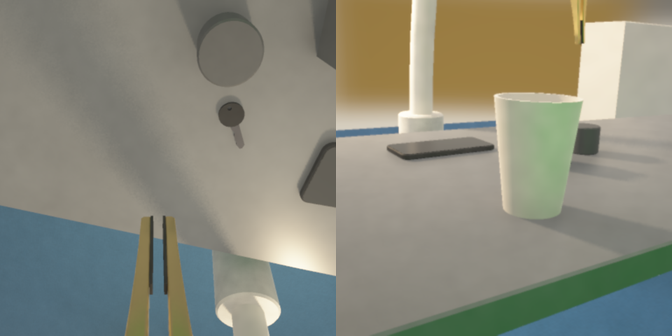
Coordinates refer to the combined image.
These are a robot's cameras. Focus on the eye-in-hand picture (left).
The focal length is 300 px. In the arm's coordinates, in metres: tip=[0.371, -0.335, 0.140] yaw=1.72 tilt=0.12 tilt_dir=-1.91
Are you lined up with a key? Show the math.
Key: at (233, 119)
Spot straight below the gripper: (176, 102)
Error right in the picture ≈ 0.055 m
Error up in the picture ≈ -0.014 m
Picture right, in the arm's axes = (cos(yaw), sin(yaw)) = (cos(1.72), sin(1.72)) = (-0.149, 0.989)
Picture up, in the arm's axes = (-sin(yaw), cos(yaw)) = (-0.989, -0.149)
Move = error right * picture right + error up * picture up = 0.055 * (-0.149, 0.989) + (-0.014) * (-0.989, -0.149) = (0.006, 0.056) m
Goal = tip + move = (0.371, -0.335) + (0.006, 0.056) = (0.377, -0.279) m
Distance to move = sqrt(0.006^2 + 0.056^2) = 0.056 m
Lined up (within 0.02 m)? 0.056 >= 0.02, so no
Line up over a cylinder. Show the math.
Cylinder: at (229, 49)
Spot straight below the gripper: (176, 102)
Error right in the picture ≈ 0.040 m
Error up in the picture ≈ 0.057 m
Picture right, in the arm's axes = (cos(yaw), sin(yaw)) = (cos(1.72), sin(1.72)) = (-0.149, 0.989)
Picture up, in the arm's axes = (-sin(yaw), cos(yaw)) = (-0.989, -0.149)
Move = error right * picture right + error up * picture up = 0.040 * (-0.149, 0.989) + 0.057 * (-0.989, -0.149) = (-0.062, 0.031) m
Goal = tip + move = (0.371, -0.335) + (-0.062, 0.031) = (0.309, -0.304) m
Distance to move = sqrt((-0.062)^2 + 0.031^2) = 0.069 m
Already lined up (within 0.02 m)? 0.069 >= 0.02, so no
